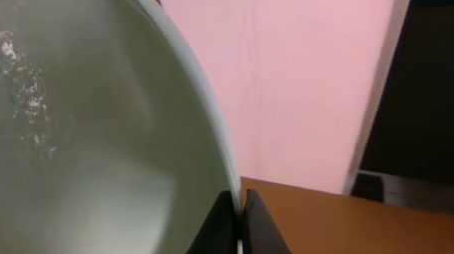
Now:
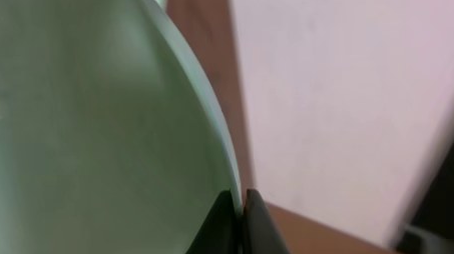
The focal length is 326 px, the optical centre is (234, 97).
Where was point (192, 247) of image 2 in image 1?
on the gripper
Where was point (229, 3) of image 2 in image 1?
out of view
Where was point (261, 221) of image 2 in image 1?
on the gripper
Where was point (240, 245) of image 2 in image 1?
on the gripper
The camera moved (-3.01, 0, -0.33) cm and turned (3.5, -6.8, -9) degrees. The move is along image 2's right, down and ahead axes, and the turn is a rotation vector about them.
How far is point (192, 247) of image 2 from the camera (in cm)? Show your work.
Match in image 1: it moves with the camera, so can't triangulate
Depth ≈ 6.4 cm
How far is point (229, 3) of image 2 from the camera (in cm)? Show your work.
Match in image 1: out of view, so can't triangulate
Depth ≈ 53.1 cm
